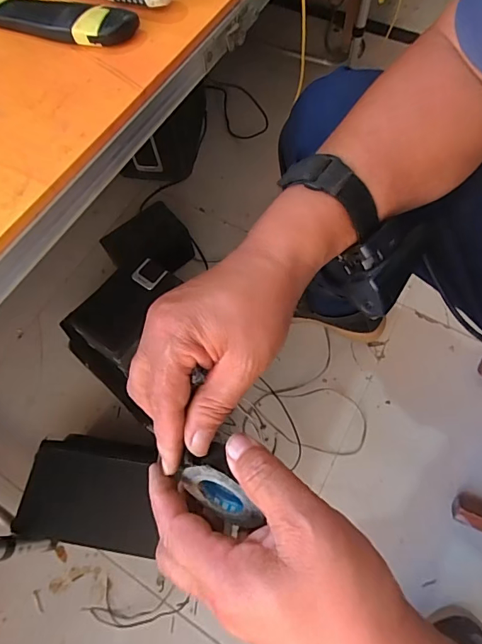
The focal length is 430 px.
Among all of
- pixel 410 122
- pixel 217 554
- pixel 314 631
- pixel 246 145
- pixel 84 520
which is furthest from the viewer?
pixel 246 145

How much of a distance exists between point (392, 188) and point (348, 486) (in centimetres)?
55.6

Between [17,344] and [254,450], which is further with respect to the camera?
[17,344]

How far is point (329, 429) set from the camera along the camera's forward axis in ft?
2.41

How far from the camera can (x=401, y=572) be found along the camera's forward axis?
66.4 centimetres

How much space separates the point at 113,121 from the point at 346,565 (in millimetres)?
309

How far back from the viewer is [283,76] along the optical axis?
108.0cm

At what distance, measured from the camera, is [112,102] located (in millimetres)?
309

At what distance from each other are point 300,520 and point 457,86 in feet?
0.86

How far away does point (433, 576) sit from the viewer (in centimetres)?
66.3

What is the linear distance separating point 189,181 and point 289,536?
87.6 cm

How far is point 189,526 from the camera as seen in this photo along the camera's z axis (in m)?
0.24

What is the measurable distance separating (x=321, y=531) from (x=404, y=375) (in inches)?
23.64

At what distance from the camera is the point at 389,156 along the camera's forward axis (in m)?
0.26

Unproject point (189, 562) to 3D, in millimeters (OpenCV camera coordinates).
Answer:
(-25, 117, 228)

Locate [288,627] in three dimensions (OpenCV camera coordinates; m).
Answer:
(0.021, 0.130, 0.203)

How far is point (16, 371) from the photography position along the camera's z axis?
30.54 inches

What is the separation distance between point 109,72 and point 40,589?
0.70m

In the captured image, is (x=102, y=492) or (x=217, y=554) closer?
(x=217, y=554)

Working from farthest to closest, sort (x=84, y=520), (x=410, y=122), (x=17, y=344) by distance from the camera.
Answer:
1. (x=17, y=344)
2. (x=84, y=520)
3. (x=410, y=122)

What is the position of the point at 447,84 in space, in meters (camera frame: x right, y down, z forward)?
(0.129, -0.149, 0.252)

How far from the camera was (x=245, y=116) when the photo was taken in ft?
3.19
